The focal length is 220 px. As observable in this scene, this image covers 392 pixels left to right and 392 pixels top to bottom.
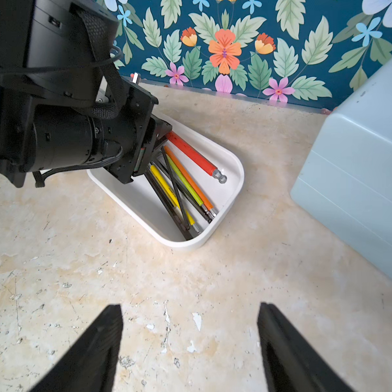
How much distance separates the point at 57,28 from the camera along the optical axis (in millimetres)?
118

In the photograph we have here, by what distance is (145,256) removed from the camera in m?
0.34

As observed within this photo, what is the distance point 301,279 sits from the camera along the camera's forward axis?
0.31 meters

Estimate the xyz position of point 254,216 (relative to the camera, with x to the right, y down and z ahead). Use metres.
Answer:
(0.091, 0.029, 0.357)

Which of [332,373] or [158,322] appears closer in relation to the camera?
[332,373]

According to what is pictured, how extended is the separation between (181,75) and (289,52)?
0.773 ft

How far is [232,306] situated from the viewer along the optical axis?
0.979ft

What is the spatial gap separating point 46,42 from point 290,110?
444 millimetres

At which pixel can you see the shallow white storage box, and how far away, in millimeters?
(233, 162), 336 millimeters

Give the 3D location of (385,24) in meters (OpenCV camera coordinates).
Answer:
(0.277, -0.235, 0.341)

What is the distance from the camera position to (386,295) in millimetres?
295

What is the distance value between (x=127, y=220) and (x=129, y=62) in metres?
0.40

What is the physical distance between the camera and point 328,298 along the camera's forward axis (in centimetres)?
29.6

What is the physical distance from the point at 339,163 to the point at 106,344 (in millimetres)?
269

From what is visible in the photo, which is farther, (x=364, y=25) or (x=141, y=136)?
(x=364, y=25)

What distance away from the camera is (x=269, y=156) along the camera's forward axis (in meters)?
0.41

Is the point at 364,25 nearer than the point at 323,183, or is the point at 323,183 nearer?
the point at 323,183

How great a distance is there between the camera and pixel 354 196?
26.5 centimetres
